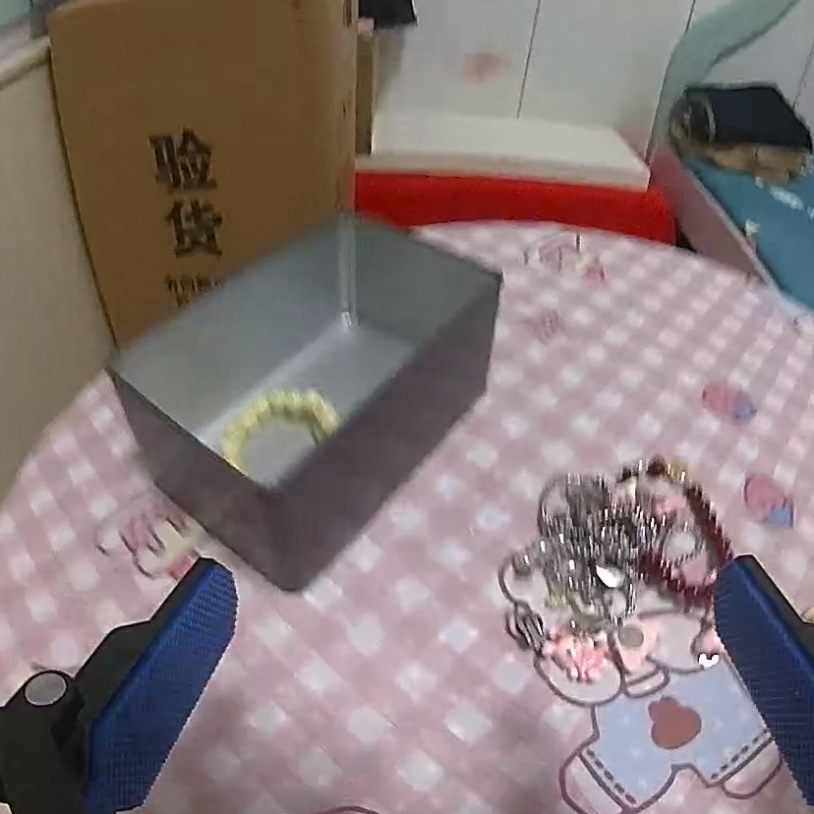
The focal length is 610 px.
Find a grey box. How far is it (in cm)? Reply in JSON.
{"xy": [364, 316], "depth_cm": 32.6}
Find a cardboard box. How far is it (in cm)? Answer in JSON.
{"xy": [205, 93], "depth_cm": 72.2}
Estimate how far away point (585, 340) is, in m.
0.340
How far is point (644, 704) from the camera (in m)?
0.197
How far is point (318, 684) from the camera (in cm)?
19.1
